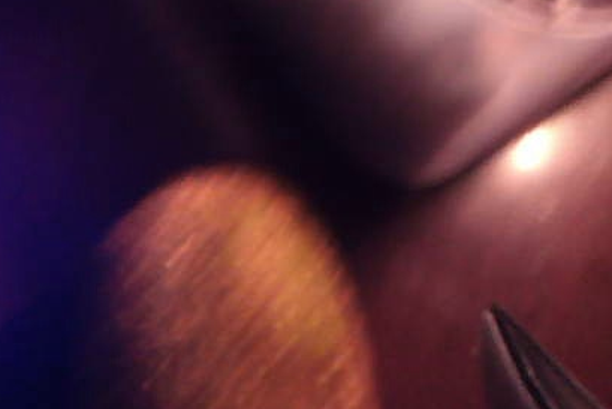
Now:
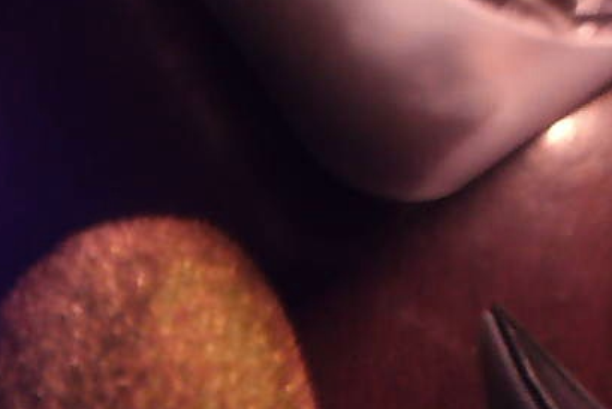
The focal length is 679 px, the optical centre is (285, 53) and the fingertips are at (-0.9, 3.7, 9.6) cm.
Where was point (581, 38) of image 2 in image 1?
[568, 29]
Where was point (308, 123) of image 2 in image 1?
[332, 112]
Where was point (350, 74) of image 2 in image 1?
[379, 62]
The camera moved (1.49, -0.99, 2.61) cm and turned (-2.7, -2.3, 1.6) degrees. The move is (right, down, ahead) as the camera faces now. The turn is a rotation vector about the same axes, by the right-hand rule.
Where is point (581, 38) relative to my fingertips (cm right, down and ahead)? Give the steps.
Match in image 1: (568, 29)
Lens distortion: small
Without the rotation = (568, 29) rotated by (2.7, 2.3, -1.6) degrees = (600, -12)
Parallax in y = -12 - 38 = -50 px
Pixels from centre = -12 - 53 = -65 px
Depth = (focal length · move down - pixels from centre · move ahead) / parallax = (679 · (-0.99) - (-65) · 2.61) / (-50) = (-672.21 - (-169.65)) / (-50) = -502.56 / (-50) = 10.1 cm
Right of the camera = (x - centre x) · depth / focal length = (581 - 285) · 10.1 / 679 = 4.4 cm
Down from the camera = (y - centre y) · depth / focal length = (38 - 53) · 10.1 / 679 = -0.2 cm
From the fingertips = (right, down, depth) - fingertips = (4.4, -0.2, 10.1) - (-0.9, 3.7, 9.6) = (5.3, -3.9, 0.5) cm
Would closing now pinch that exact spot? no
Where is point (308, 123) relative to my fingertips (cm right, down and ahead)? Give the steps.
Match in image 1: (332, 112)
Lens distortion: small
Without the rotation = (332, 112) rotated by (2.7, 2.3, -1.6) degrees = (360, 78)
Parallax in x = 360 - 308 = 52 px
Pixels from centre = 360 - 285 = 75 px
Depth = (focal length · move right - pixels from centre · move ahead) / parallax = (679 · 1.49 - 75 · 2.61) / 52 = (1011.71 - 195.75) / 52 = 815.96 / 52 = 15.7 cm
Right of the camera = (x - centre x) · depth / focal length = (308 - 285) · 15.7 / 679 = 0.5 cm
Down from the camera = (y - centre y) · depth / focal length = (123 - 53) · 15.7 / 679 = 1.6 cm
From the fingertips = (right, down, depth) - fingertips = (0.5, 1.6, 15.7) - (-0.9, 3.7, 9.6) = (1.4, -2.1, 6.1) cm
Would closing now pinch that exact spot? no
